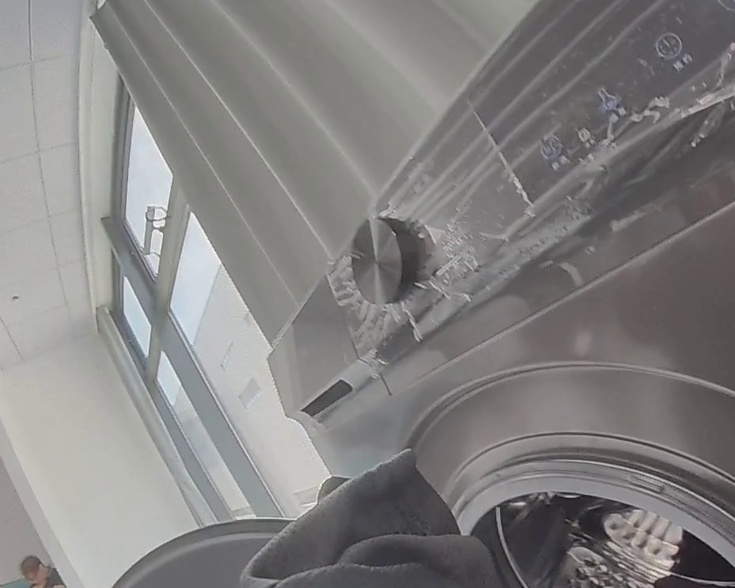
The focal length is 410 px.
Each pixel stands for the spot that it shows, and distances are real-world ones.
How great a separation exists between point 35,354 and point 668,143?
450.8 cm

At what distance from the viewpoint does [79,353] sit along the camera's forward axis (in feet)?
10.784

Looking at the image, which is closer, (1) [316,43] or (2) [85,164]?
(1) [316,43]

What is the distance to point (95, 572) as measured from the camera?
225.1 cm

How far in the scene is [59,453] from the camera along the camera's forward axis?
272.4cm

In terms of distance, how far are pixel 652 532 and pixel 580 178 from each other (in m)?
0.580

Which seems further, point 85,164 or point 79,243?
point 79,243

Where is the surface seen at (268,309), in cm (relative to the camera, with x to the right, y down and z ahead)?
(-28.3, 3.7, 118.0)

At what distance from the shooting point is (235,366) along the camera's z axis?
2263 millimetres

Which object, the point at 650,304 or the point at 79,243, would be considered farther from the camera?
the point at 79,243

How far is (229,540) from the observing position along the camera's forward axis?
34.3 cm

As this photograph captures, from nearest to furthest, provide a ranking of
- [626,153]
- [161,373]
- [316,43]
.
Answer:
[626,153]
[316,43]
[161,373]

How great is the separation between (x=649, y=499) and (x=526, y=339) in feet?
0.376

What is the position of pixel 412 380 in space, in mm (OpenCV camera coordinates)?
(34, 63, 305)

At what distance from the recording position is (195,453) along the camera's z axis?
122.10 inches

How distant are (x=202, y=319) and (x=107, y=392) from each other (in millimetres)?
1720

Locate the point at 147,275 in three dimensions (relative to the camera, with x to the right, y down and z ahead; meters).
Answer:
(-1.512, -0.189, 2.690)

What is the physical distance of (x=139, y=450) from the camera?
305.6 cm

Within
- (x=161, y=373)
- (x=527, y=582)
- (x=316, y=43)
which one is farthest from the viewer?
(x=161, y=373)

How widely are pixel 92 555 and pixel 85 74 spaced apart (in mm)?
3338

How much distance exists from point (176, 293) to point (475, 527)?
257.5cm

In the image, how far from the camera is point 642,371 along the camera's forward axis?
18.0 cm

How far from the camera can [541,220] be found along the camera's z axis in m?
0.195
